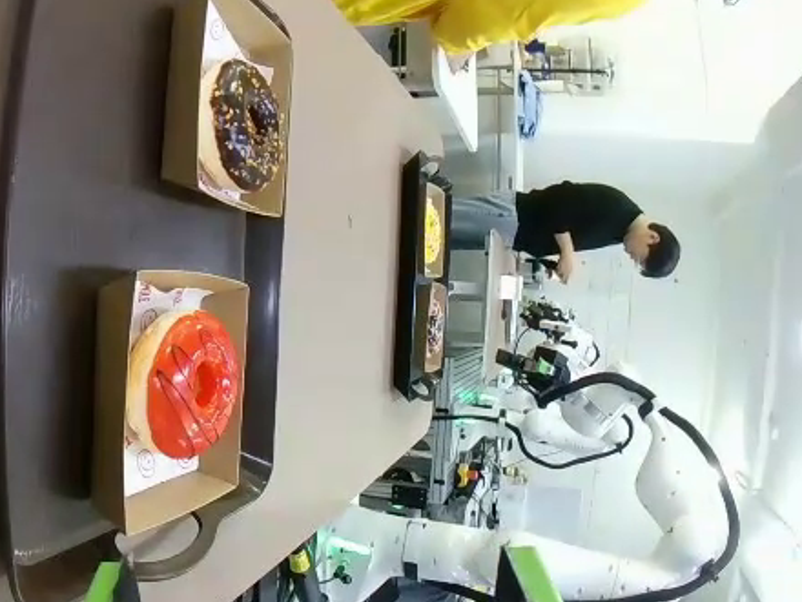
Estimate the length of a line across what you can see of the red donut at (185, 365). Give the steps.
Actual size ≈ 8.9 cm
Edge pixels: (178, 458), (188, 311)
Apparent size = √((188 − 178)² + (458 − 311)²) = 147 px
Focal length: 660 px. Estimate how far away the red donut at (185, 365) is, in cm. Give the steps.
Distance = focal length × actual size / apparent size = 660 × 8.9 / 147 = 40.0 cm
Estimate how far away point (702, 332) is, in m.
4.396
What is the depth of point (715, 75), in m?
3.927
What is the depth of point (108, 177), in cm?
35.3
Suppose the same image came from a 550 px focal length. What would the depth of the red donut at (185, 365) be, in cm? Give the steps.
Distance = focal length × actual size / apparent size = 550 × 8.9 / 147 = 33.3 cm
